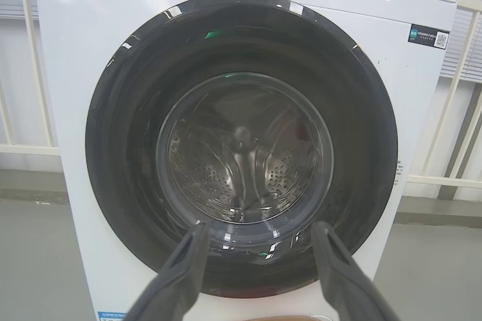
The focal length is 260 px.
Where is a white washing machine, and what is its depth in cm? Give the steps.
Location: (239, 105)
Opposite edges: (65, 173), (406, 173)
Size in the image = 406 - 65 = 341 px
Actual size ≈ 57.2 cm
Distance from the camera = focal length × actual size / size in the image = 260 × 57.2 / 341 = 43.6 cm
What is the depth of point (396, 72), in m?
0.399
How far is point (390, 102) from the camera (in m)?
0.372
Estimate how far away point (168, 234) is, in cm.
44.5
